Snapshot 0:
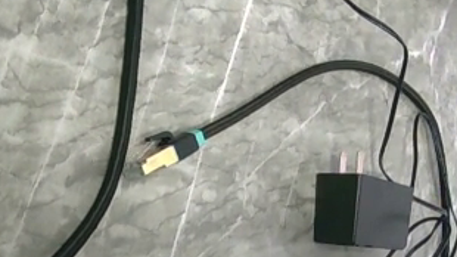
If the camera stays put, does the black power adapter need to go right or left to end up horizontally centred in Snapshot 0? left
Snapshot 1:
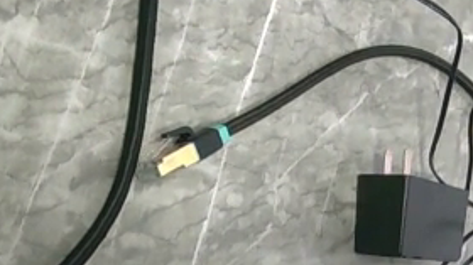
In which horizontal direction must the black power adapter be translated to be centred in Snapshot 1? left
